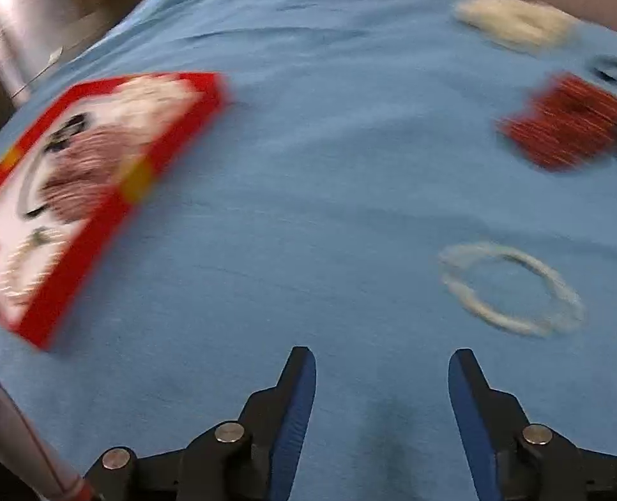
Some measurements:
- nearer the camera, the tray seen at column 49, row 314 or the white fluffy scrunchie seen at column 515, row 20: The tray
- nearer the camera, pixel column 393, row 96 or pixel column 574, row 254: Pixel column 574, row 254
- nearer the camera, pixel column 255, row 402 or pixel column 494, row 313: Pixel column 255, row 402
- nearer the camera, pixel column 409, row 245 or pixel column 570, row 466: Pixel column 570, row 466
